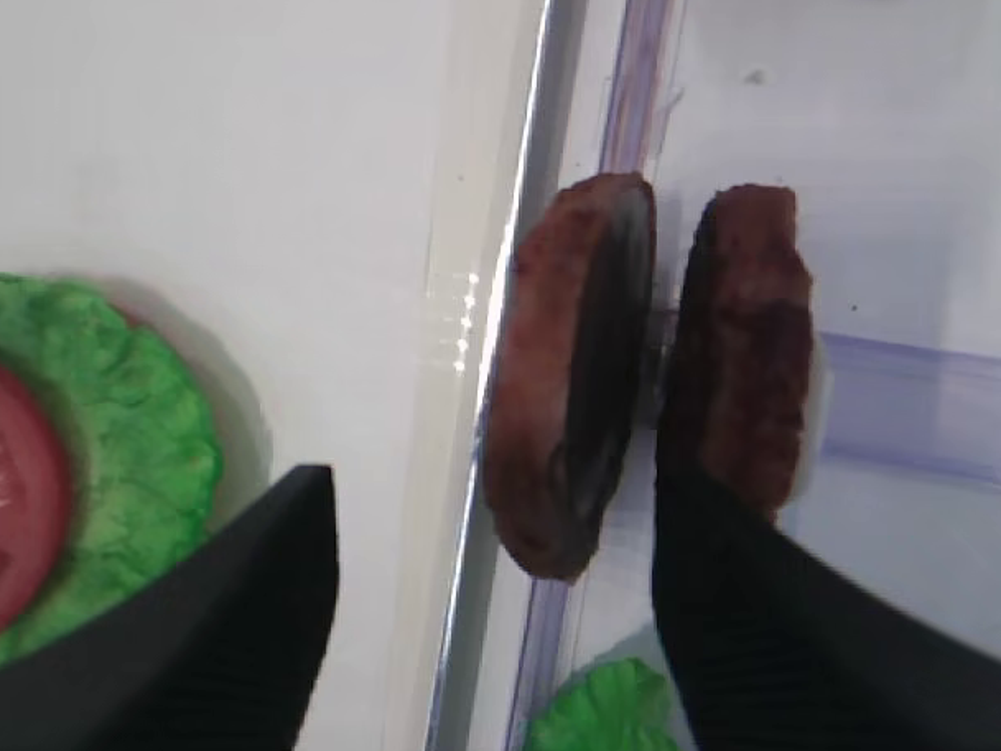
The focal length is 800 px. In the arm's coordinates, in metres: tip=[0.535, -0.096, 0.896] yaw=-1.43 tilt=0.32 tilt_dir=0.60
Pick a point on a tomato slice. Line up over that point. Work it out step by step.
Tomato slice: pixel (18, 476)
Where the gripper would land: (509, 484)
Gap right in the picture: about -0.139 m
Gap up in the picture: about -0.019 m
Picture right, in the arm's axes = (cos(yaw), sin(yaw)) = (cos(-1.43), sin(-1.43)) = (0.140, -0.990)
Picture up, in the arm's axes = (-sin(yaw), cos(yaw)) = (0.990, 0.140)
Move = gap right * picture right + gap up * picture up = -0.139 * (0.140, -0.990) + (-0.019) * (0.990, 0.140) = (-0.038, 0.135) m
Goal = tip + move = (0.535, -0.096) + (-0.038, 0.135) = (0.497, 0.039) m
Length of the move = sqrt((-0.038)^2 + 0.135^2) = 0.140 m
Lined up to begin with (within 0.02 m)? 0.140 >= 0.02, so no
